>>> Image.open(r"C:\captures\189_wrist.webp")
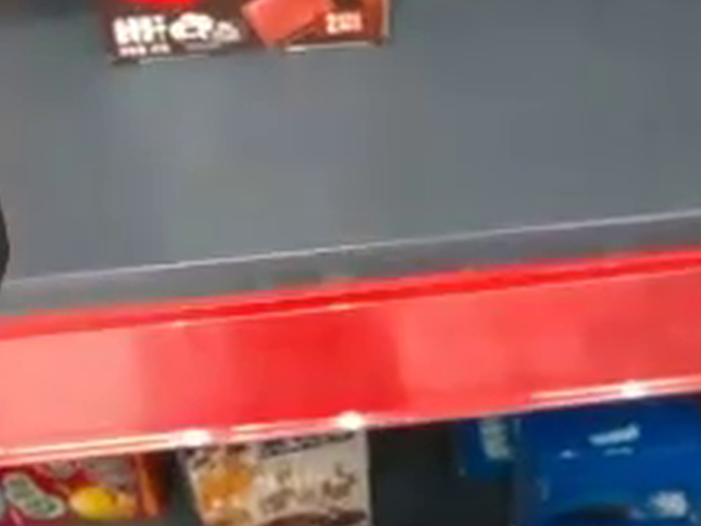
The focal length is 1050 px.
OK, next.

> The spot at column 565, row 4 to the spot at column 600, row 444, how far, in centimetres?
It's about 27.2 cm.
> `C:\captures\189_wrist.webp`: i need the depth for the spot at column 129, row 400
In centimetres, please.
Around 28.0 cm.
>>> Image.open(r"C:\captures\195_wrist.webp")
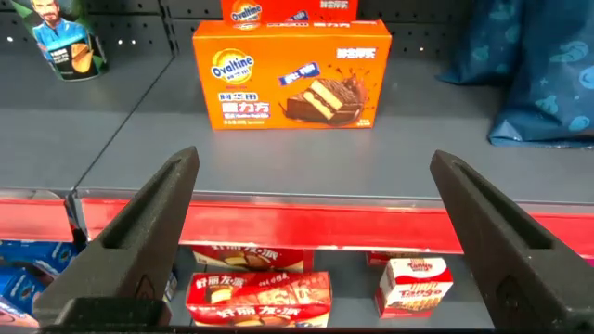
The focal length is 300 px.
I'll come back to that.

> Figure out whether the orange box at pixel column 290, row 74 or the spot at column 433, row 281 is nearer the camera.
It looks like the orange box at pixel column 290, row 74 is nearer.
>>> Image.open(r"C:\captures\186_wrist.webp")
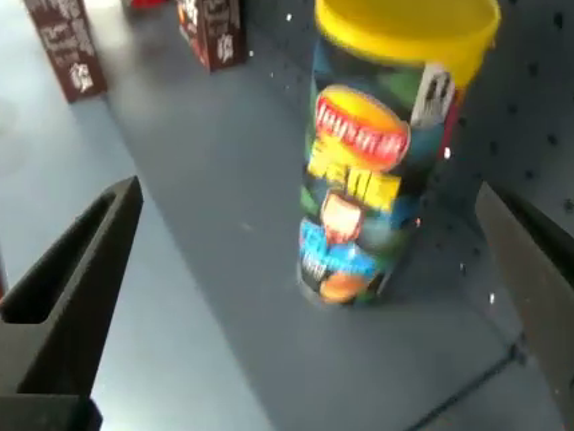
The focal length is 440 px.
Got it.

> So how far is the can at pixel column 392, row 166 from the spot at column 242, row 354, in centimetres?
Looks like 17.6 cm.
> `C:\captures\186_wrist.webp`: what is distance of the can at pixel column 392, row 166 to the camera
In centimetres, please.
Its depth is about 20.6 cm.
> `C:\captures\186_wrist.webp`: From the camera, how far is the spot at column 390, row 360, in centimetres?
30.6 cm from the camera.
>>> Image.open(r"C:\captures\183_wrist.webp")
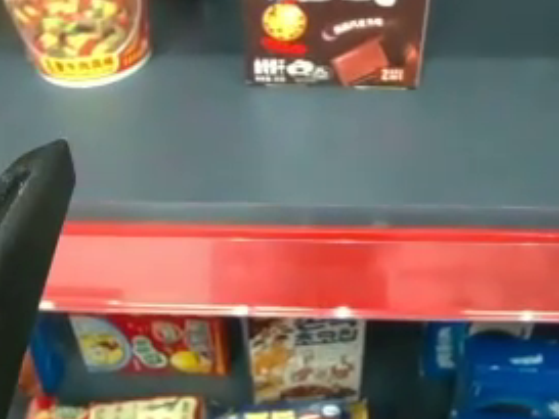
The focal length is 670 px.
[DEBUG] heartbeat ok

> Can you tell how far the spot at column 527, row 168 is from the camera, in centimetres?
Estimated at 30.3 cm.
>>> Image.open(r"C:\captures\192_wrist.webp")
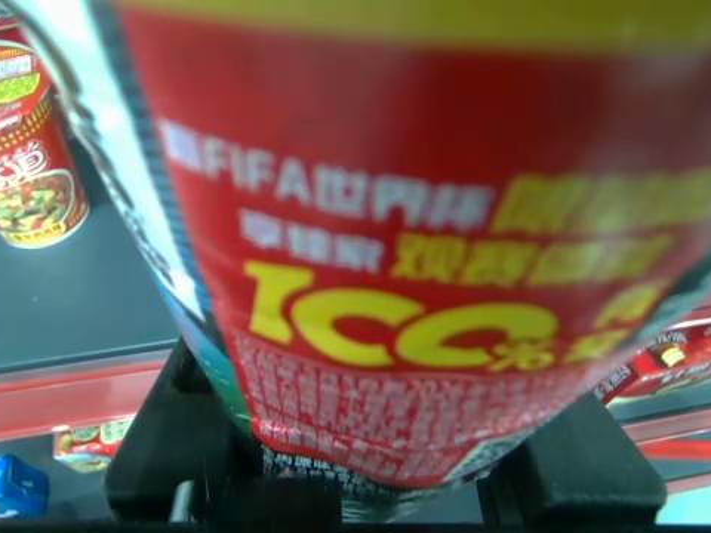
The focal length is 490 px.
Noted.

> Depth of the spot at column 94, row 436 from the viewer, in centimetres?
55.3 cm or so.
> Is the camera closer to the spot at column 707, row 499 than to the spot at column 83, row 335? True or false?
false
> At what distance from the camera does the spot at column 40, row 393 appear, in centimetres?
27.7 cm.
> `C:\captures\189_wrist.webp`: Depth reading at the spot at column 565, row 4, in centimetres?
The depth is 34.9 cm.
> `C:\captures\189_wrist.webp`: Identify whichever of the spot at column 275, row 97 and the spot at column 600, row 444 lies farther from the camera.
I'd go with the spot at column 600, row 444.
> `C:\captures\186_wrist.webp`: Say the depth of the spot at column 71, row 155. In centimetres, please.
Looks like 41.4 cm.
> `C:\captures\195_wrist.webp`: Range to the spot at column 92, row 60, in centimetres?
Estimated at 41.1 cm.
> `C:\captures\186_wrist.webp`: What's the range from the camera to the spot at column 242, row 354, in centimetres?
Around 30.7 cm.
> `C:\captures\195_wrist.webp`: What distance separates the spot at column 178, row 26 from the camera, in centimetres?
Roughly 46.5 cm from the viewpoint.
